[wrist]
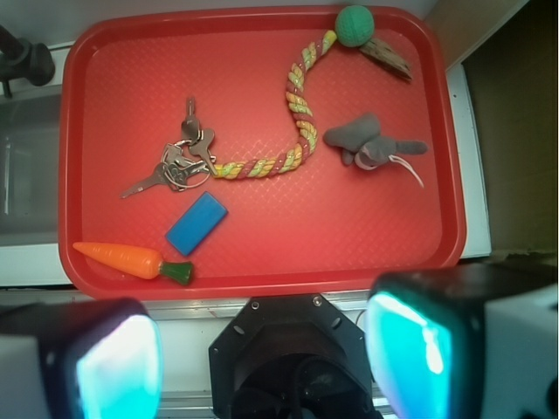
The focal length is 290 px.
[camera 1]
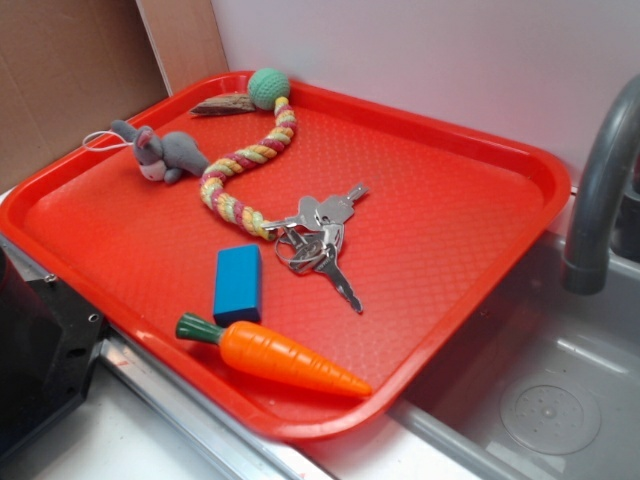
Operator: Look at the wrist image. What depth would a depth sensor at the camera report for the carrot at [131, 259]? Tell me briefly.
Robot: 264 mm or so.
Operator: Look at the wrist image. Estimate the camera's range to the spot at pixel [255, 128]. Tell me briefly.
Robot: Looks like 288 mm.
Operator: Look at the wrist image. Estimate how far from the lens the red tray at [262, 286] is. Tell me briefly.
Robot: Looks like 258 mm.
